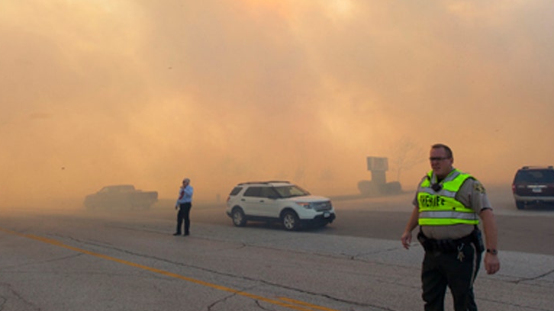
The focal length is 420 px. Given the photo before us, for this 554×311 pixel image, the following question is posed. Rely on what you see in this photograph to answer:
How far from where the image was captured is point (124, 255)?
380 inches

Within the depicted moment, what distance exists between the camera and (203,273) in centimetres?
778

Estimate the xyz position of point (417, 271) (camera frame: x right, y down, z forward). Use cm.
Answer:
(254, 209, 782)

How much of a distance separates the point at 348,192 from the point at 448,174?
5625cm

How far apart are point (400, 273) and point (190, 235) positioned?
24.4 feet

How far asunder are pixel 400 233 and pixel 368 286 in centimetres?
707

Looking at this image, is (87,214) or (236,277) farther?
(87,214)

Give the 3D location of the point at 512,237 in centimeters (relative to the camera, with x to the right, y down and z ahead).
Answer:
(659, 228, 1213)

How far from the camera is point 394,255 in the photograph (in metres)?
9.59

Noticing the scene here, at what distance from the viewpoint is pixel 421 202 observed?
12.9 feet

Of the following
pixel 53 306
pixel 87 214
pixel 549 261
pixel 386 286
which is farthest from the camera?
pixel 87 214

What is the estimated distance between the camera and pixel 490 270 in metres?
3.56

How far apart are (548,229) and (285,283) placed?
1036 cm

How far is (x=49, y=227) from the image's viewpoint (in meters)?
16.1

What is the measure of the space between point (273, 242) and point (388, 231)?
4272 millimetres

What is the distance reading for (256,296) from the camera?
6191 mm

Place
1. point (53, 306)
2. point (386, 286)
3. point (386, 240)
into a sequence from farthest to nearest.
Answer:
point (386, 240) → point (386, 286) → point (53, 306)

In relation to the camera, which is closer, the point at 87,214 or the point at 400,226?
the point at 400,226

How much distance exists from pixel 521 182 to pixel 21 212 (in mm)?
31707

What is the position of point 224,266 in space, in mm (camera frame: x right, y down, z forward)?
(-1045, 2189, 8440)

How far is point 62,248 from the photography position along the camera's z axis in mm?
10806

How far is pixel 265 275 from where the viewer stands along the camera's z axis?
24.9 ft

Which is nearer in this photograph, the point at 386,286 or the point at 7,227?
the point at 386,286
